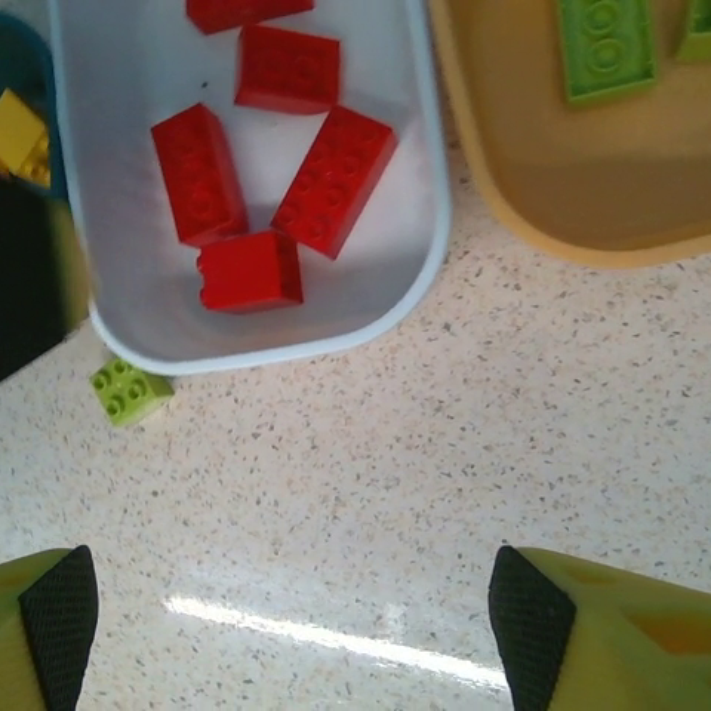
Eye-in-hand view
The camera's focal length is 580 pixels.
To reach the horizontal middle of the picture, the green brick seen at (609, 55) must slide left.
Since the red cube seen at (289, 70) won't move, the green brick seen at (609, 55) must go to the left in the image to meet it.
